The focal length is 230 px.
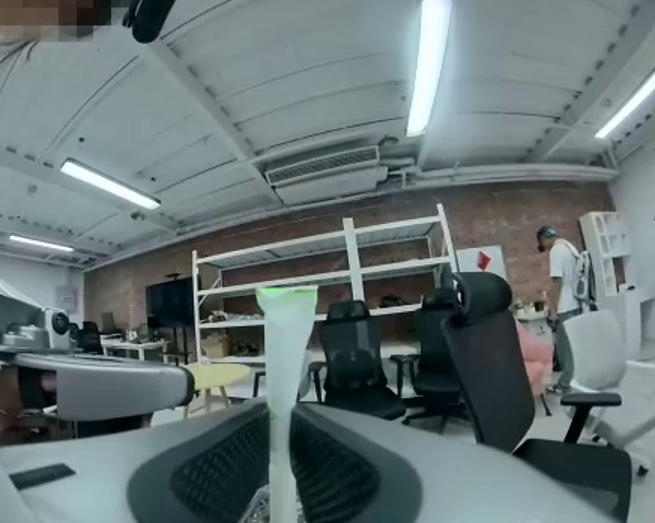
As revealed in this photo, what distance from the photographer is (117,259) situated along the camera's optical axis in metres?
3.316

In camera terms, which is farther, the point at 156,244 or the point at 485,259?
the point at 156,244

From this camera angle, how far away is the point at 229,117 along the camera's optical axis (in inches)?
66.53

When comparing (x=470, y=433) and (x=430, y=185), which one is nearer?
(x=470, y=433)

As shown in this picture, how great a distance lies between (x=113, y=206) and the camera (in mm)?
2054

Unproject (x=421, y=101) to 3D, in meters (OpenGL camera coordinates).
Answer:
(0.710, 1.159, -1.473)

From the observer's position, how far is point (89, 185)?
5.578 ft

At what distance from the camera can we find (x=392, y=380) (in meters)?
2.008

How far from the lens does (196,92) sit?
4.034 ft

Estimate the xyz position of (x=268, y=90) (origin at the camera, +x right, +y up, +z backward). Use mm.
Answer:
(-414, 1355, -1542)

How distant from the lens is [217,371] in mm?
1178

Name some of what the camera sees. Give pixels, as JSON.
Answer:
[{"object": "straw", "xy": [283, 399]}]

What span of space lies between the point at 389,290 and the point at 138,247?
423.9 cm

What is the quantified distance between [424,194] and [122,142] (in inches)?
131.32

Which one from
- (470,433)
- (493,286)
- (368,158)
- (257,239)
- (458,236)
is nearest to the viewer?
(493,286)

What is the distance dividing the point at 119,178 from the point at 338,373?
299.9cm

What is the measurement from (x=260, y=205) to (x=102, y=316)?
11.519ft

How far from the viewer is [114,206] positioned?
2077 millimetres
